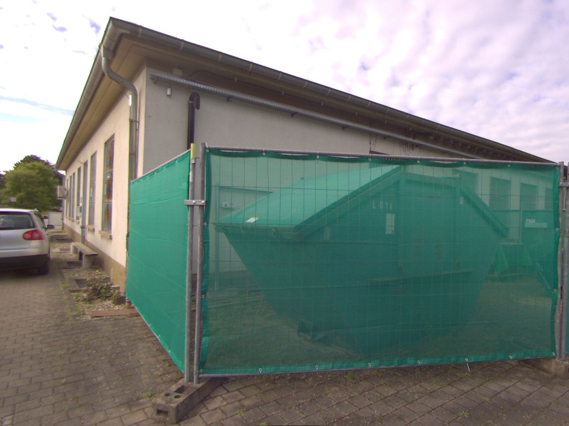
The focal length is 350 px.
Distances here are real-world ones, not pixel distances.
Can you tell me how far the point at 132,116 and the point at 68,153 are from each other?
48.6 ft

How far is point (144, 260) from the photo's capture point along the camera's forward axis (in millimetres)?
4081

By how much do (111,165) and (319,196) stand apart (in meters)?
6.42

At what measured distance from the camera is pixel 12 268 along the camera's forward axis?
8.51 meters

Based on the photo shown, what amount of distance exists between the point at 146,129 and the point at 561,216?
564cm

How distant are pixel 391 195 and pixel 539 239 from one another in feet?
4.93

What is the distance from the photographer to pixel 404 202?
3.27 meters

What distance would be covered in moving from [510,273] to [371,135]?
615 centimetres

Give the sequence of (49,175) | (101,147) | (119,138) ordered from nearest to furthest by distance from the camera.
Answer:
(119,138), (101,147), (49,175)

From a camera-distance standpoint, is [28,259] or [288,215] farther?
[28,259]

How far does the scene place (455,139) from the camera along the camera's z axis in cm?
1070

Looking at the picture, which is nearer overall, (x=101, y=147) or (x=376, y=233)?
(x=376, y=233)

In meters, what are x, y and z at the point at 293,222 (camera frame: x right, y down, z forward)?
(0.08, 0.07, 2.93)

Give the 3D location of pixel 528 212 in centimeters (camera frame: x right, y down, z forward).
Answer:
(235, -1, 331)

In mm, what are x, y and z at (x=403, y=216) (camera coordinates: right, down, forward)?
(1128, 34, 3270)

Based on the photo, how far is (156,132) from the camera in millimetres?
5838

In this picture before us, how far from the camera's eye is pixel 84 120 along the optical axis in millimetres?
10765

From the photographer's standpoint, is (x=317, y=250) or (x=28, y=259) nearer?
(x=317, y=250)

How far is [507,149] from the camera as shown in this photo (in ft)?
40.4

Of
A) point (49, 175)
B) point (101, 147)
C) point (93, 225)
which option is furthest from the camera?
point (49, 175)

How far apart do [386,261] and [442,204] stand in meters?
0.73

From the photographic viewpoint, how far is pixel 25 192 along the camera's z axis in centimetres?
6685

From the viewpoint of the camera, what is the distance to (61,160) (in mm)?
21308
